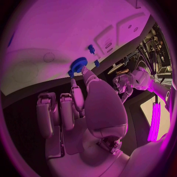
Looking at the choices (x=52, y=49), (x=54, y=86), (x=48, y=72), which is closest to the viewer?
(x=52, y=49)

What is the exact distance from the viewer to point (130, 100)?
2275 millimetres

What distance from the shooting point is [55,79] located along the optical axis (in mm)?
165

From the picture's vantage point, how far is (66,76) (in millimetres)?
204

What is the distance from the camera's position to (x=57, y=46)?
0.066 meters

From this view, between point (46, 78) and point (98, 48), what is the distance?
7.01 inches

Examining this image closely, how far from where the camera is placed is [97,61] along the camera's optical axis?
0.212 m

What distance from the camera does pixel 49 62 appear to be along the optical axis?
0.275ft

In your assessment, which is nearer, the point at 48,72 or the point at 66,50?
the point at 66,50

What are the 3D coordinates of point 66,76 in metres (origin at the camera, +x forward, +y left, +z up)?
(0.203, 0.087, 0.043)

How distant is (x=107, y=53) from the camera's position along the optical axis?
188mm

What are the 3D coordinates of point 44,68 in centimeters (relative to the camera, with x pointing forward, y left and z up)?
(8.7, 10.0, 3.8)

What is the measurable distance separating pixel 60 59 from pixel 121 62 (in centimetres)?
166.3

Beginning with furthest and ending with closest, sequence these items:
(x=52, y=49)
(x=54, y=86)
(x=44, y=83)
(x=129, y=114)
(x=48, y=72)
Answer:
(x=129, y=114)
(x=54, y=86)
(x=44, y=83)
(x=48, y=72)
(x=52, y=49)

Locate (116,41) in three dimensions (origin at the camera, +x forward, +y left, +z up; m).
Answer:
(0.124, -0.100, 0.128)

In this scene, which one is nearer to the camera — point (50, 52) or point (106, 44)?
point (50, 52)

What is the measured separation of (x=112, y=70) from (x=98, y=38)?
1.549 m

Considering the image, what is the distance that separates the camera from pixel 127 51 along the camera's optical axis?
295 mm

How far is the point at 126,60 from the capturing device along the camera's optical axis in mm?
954

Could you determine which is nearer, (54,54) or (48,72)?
(54,54)

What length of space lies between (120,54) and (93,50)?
334 millimetres

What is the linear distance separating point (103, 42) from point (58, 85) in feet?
0.868

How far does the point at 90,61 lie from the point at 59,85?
0.196 m
